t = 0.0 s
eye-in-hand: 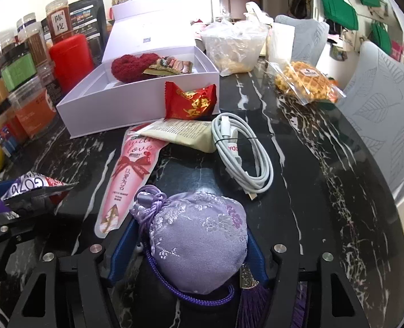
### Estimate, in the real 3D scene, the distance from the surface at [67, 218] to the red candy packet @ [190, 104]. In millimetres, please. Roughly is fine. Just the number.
168

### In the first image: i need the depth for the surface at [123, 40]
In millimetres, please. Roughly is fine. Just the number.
328

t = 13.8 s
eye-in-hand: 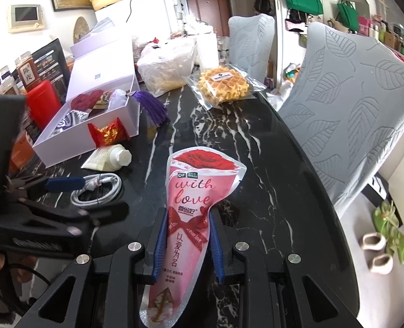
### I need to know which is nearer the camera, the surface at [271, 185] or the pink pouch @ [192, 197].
pink pouch @ [192, 197]

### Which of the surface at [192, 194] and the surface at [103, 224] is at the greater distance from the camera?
surface at [103, 224]

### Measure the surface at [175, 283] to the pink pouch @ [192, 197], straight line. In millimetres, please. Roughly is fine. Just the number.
61

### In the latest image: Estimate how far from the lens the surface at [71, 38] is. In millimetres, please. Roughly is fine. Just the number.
583

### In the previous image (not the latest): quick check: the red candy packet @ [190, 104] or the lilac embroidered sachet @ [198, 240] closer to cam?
lilac embroidered sachet

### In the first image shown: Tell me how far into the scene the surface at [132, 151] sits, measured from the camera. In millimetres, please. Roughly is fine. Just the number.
165

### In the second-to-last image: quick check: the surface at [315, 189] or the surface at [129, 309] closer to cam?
surface at [129, 309]

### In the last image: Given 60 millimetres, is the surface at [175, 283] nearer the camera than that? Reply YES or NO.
NO

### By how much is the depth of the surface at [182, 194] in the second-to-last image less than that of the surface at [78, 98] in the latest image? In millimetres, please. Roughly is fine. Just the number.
241

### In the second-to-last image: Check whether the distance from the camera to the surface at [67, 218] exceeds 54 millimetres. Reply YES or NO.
YES

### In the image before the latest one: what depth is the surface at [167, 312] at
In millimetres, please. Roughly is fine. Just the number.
81

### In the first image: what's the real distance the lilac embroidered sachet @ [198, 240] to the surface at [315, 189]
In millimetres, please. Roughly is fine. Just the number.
126

